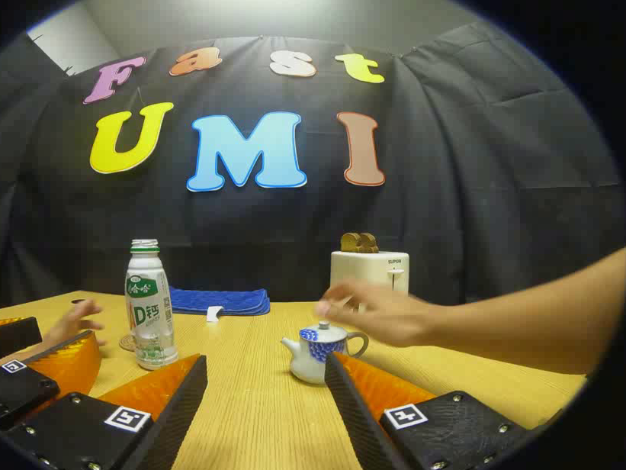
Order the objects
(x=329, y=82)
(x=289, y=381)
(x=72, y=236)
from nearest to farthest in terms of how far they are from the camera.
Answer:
1. (x=289, y=381)
2. (x=72, y=236)
3. (x=329, y=82)

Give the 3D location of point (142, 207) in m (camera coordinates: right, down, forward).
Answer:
(-0.504, -0.105, 0.596)

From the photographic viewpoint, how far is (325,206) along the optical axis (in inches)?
28.28

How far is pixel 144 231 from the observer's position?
1.959 ft

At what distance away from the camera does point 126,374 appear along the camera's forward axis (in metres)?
0.187

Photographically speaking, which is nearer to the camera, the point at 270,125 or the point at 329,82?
the point at 270,125

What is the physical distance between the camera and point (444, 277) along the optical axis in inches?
26.96

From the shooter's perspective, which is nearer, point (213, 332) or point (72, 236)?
point (213, 332)

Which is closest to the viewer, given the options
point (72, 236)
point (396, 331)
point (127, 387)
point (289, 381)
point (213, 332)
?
point (127, 387)

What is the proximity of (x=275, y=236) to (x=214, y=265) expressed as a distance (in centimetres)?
20.1

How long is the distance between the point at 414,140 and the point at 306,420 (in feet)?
3.060

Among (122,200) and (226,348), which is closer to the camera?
(226,348)

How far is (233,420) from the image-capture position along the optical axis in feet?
0.513

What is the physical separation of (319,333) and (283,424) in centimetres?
12.8

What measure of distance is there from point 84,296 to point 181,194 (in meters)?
0.505

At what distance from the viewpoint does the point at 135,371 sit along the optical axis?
20.0cm

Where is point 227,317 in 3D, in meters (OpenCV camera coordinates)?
(-0.191, 0.216, 0.503)

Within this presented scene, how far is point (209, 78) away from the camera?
2.269 feet

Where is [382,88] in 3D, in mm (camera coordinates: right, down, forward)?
(335, -697, 822)

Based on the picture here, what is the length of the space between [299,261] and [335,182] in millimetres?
290

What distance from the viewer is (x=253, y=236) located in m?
0.671

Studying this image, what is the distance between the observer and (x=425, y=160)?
2.494 feet

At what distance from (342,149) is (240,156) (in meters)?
0.323
